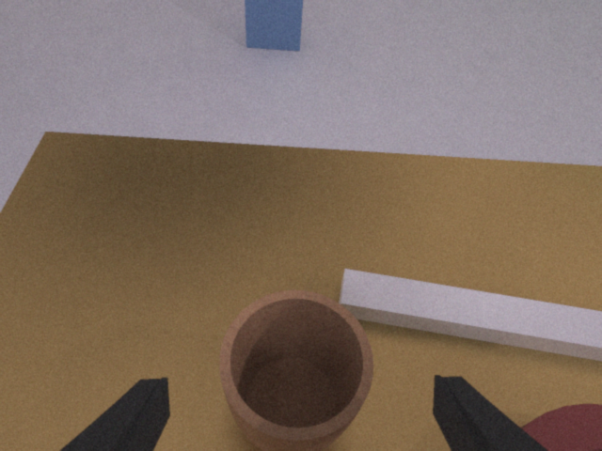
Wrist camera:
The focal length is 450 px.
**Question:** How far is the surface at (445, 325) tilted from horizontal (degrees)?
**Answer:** 88

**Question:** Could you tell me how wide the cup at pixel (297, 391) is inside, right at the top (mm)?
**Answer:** 46

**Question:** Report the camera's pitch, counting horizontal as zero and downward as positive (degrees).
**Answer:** 52

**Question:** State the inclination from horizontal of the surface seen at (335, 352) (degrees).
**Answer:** 85

